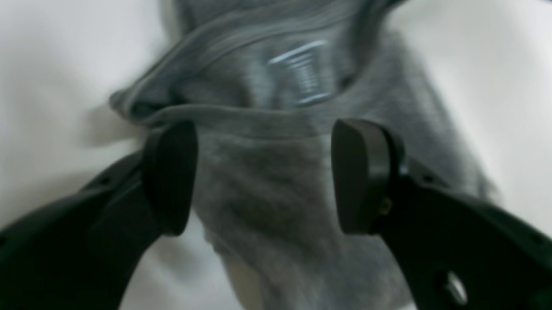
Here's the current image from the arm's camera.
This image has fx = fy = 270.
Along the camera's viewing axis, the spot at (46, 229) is two inches out.
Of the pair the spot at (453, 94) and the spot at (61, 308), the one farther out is the spot at (453, 94).
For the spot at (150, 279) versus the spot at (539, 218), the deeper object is the spot at (539, 218).
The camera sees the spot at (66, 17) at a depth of seven inches.
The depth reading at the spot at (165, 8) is seven inches.
